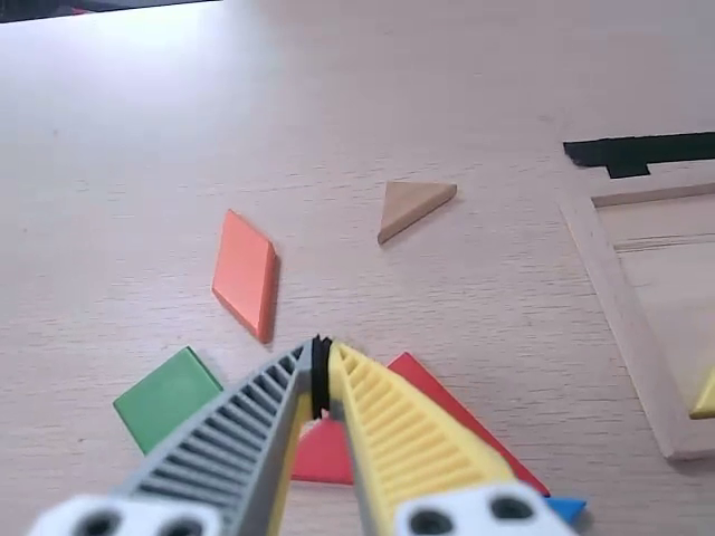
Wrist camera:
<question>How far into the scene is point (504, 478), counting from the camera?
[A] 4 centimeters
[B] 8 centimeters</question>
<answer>B</answer>
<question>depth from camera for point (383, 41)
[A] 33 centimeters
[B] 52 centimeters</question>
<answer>A</answer>
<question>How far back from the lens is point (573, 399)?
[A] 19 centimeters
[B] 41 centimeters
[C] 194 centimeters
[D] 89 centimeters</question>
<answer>A</answer>
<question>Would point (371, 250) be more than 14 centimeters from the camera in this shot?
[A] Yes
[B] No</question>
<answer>A</answer>
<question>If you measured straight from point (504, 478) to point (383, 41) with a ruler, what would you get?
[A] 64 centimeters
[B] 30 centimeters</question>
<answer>B</answer>
